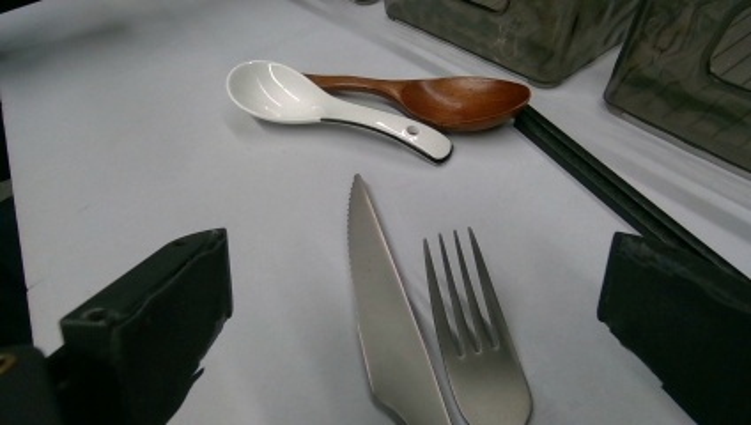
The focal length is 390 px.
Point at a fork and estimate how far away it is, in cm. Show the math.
Pixel: (480, 360)
Edge pixels: (439, 343), (503, 322)
Span in pixels = sqrt((503 - 439)^2 + (343 - 322)^2) = 67 px
True span ≈ 2.3 cm
Distance from the camera = focal length * true span / span in pixels = 390 * 2.3 / 67 = 13.4 cm
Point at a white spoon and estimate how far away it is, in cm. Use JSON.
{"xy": [270, 89], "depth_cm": 22.3}
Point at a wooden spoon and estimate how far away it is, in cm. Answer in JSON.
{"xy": [459, 103], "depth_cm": 19.0}
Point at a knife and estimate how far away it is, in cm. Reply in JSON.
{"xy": [404, 390], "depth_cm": 12.0}
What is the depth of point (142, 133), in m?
0.24
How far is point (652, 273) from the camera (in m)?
0.07
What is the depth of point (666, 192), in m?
0.16
